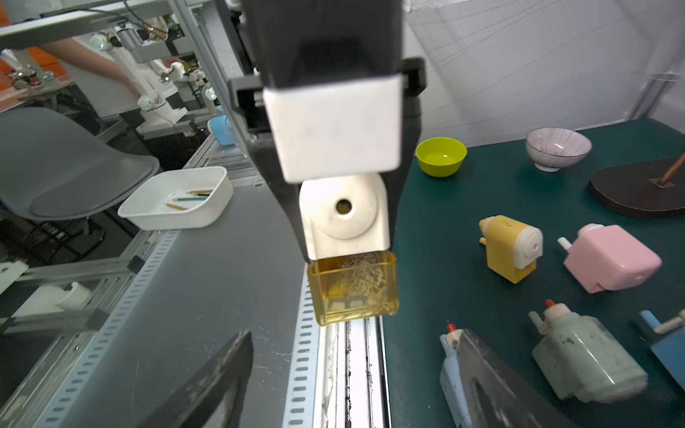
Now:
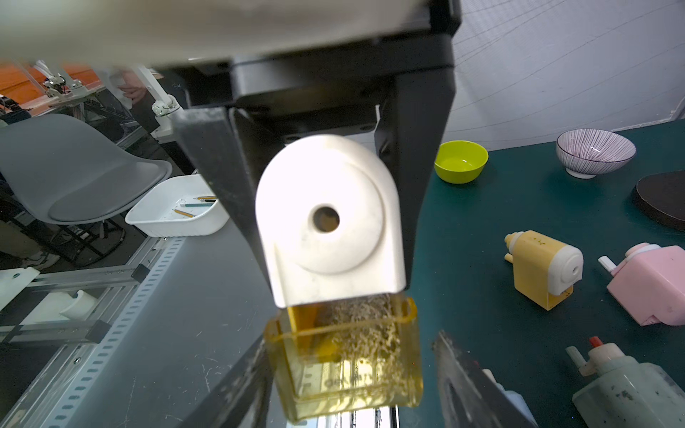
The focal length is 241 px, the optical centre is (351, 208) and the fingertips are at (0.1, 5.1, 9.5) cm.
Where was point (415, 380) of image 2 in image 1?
[394, 301]
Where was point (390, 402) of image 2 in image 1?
[377, 314]
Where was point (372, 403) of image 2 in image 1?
[365, 315]
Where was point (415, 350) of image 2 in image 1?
[394, 281]
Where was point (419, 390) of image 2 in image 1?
[396, 307]
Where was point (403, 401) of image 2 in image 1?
[386, 312]
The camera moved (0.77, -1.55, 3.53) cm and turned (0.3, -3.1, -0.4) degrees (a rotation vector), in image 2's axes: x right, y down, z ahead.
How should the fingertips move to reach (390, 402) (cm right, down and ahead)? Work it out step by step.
Match in image 1: (377, 314)
Lens distortion: small
With the camera's turn undone = (377, 314) rotated by (-0.3, 3.1, 0.4) degrees = (390, 317)
Shift in y = 317 − 402 = -85 px
Pixels from centre = 317 − 208 = 109 px
Depth = (focal length × move down − pixels from centre × move ahead) ÷ shift = (241 × (-1.55) − 109 × 3.53) ÷ (-85) = (-373.55 − 384.77) ÷ (-85) = -758.32 ÷ (-85) = 8.9 cm
Right of the camera ≈ 1.4 cm
Down from the camera ≈ 6.7 cm
Offset = (right, down, depth) − fingertips = (1.4, 6.7, 8.9) − (0.1, 5.1, 9.5) = (1.3, 1.6, -0.6) cm
Would closing now pinch that exact spot? maybe
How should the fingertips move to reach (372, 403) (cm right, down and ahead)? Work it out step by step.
Match in image 1: (365, 315)
Lens distortion: small
With the camera's turn undone = (365, 315) rotated by (-0.3, 3.1, 0.4) degrees = (377, 317)
Shift in y = 317 − 403 = -86 px
Pixels from centre = 317 − 208 = 109 px
Depth = (focal length × move down − pixels from centre × move ahead) ÷ shift = (241 × (-1.55) − 109 × 3.53) ÷ (-86) = (-373.55 − 384.77) ÷ (-86) = -758.32 ÷ (-86) = 8.8 cm
Right of the camera ≈ 0.7 cm
Down from the camera ≈ 6.7 cm
Offset = (right, down, depth) − fingertips = (0.7, 6.7, 8.8) − (0.1, 5.1, 9.5) = (0.6, 1.6, -0.7) cm
Would closing now pinch that exact spot? maybe
